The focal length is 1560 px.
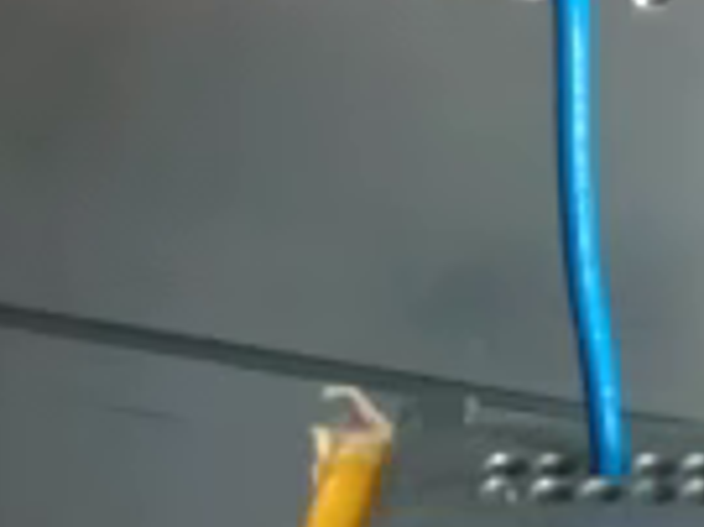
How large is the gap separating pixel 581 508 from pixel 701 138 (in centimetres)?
13.9

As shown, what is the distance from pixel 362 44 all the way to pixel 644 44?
49 mm

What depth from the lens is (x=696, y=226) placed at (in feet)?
0.80

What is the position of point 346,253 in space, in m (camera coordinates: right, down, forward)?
(-0.001, -0.002, 0.277)

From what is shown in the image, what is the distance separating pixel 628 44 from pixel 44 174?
0.12m

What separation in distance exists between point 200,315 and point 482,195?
0.06m

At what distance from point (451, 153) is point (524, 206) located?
0.01 meters

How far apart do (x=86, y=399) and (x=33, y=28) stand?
6.8 cm

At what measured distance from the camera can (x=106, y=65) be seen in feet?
0.96

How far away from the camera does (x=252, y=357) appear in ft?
0.95

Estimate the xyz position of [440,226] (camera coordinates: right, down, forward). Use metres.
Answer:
(0.015, -0.006, 0.267)

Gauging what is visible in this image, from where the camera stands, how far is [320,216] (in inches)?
10.93

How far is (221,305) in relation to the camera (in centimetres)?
29.1

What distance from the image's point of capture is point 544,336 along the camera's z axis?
0.857 feet

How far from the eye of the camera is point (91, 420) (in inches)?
12.20

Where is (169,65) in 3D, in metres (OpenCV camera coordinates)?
(-0.031, -0.034, 0.286)

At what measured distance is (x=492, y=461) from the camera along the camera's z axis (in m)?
0.12

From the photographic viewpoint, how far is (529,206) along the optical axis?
0.847 ft
